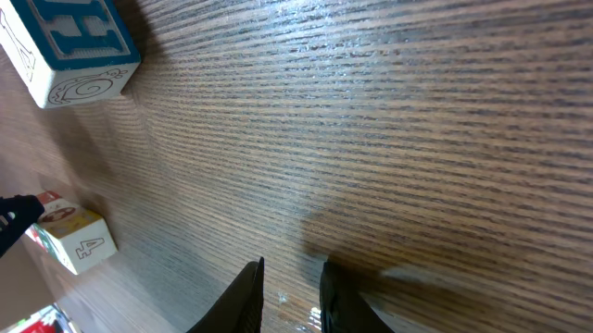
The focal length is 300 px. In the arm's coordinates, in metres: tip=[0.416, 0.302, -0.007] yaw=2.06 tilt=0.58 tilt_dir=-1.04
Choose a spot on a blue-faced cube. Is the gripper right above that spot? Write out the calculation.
Blue-faced cube: at (70, 50)
Where the gripper would land: (306, 260)
Gap right in the image ≈ -0.077 m
Gap up in the image ≈ 0.065 m
Image right, in the arm's axes = (cos(yaw), sin(yaw)) = (cos(2.06), sin(2.06)) = (-0.470, 0.883)
Image up, in the arm's axes = (-sin(yaw), cos(yaw)) = (-0.883, -0.470)
Move = gap right * image right + gap up * image up = -0.077 * (-0.470, 0.883) + 0.065 * (-0.883, -0.470) = (-0.021, -0.099) m
Goal = tip + move = (0.416, 0.302) + (-0.021, -0.099) = (0.395, 0.203) m
Distance to move = sqrt((-0.021)^2 + (-0.099)^2) = 0.101 m
Lined up (within 0.02 m)? 0.101 >= 0.02, so no
